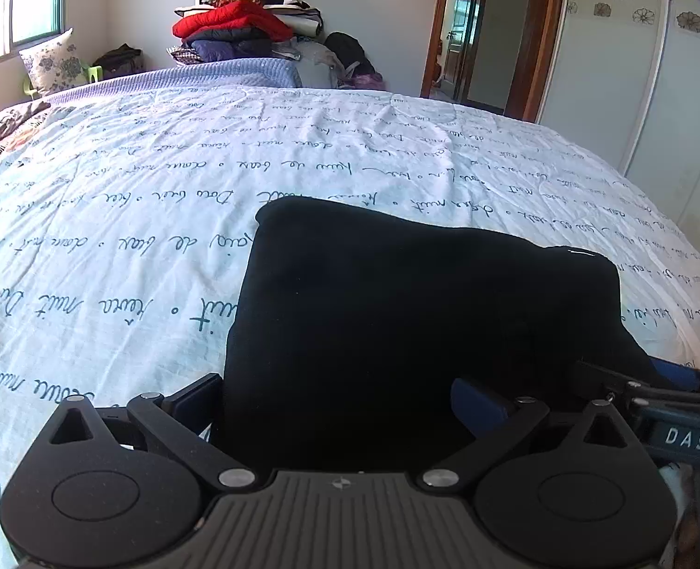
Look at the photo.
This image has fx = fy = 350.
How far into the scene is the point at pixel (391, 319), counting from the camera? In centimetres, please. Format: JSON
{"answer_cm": 15.9}
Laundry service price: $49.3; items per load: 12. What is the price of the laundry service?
The laundry service costs $49.3.
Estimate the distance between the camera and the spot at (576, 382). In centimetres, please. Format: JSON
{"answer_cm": 14.4}
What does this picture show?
A black gripper is held over a bed with a folded black cloth item on a light sheet printed with cursive writing, with piled fabrics and an open doorway behind.
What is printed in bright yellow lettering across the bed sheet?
The lettering is dark, not yellow.
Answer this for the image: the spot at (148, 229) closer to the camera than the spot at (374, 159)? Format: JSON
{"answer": true}
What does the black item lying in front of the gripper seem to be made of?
Fabric
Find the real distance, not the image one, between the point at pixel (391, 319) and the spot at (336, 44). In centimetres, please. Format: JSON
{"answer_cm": 246.5}
